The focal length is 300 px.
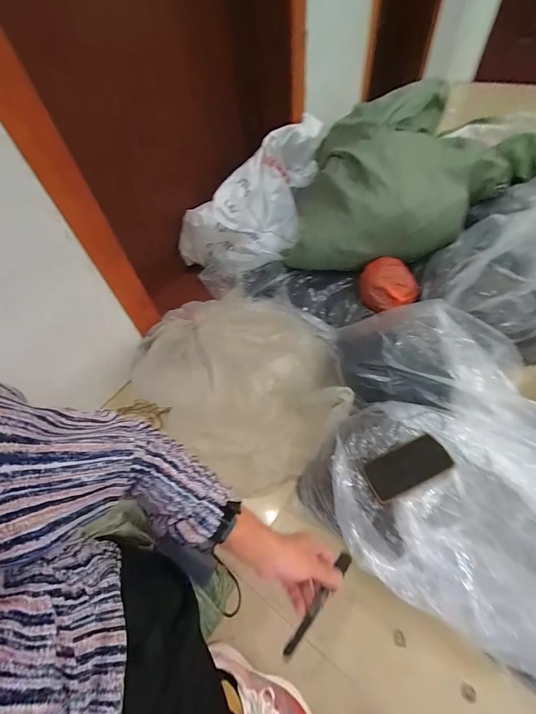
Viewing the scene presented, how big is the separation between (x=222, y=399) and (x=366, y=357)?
0.364 meters

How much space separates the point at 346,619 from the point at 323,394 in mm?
465

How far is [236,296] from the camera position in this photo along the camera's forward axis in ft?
3.606

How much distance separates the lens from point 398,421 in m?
0.633

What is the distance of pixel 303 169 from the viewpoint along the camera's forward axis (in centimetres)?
117.9

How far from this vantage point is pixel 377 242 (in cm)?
94.2

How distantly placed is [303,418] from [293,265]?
601mm

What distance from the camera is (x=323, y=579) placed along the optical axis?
0.385 meters

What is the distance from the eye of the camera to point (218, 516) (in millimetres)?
335

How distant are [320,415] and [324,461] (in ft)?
0.594

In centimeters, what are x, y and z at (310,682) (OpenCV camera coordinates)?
(7.9, 60.1, 55.4)

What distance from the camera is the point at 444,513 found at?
52.6 cm

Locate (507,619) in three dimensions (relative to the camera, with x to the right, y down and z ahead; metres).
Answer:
(0.353, 0.386, 0.441)

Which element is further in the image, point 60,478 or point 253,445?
point 253,445

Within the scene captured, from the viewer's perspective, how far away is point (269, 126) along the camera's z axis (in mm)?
1104

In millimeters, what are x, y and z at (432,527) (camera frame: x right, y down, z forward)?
(282, 292, 514)

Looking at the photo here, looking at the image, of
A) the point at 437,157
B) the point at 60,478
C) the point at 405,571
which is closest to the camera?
the point at 60,478

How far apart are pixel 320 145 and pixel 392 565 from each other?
1328mm

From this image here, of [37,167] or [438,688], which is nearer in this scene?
[438,688]

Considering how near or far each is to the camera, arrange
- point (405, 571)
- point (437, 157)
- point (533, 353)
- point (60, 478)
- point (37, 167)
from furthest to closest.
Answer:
1. point (437, 157)
2. point (533, 353)
3. point (37, 167)
4. point (405, 571)
5. point (60, 478)

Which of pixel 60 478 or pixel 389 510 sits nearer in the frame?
pixel 60 478

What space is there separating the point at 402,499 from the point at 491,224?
89.3 cm

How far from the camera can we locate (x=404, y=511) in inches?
21.07
